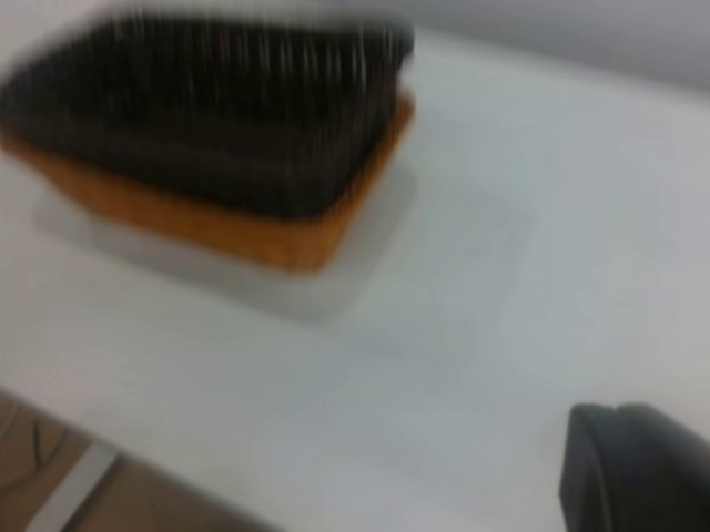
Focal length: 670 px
Which is closer: pixel (47,38), pixel (528,105)? pixel (528,105)
camera to the black basket @ (222,101) distance pls
Report lengths in millimeters. Roughly is fine. ~650 mm
Does pixel (430,468) or pixel (377,53) sit farther from the camera? pixel (377,53)
Distance of pixel (445,272) from the lens (millimeters)? Roughly is fine. ~520 mm
How much is the distance from pixel (528,105) to the black basket @ (222,101) (millimeters)? Roughly is fine. ~294 mm
Between pixel (47,38) and pixel (30,327), what's the distance (millimeters)? Roughly is fine. ~420 mm
Can you tell if pixel (303,286) is more than 200 mm away from the camera? yes
depth from camera for pixel (30,327)
Report lengths in millimeters. Roughly is fine. ~503 mm
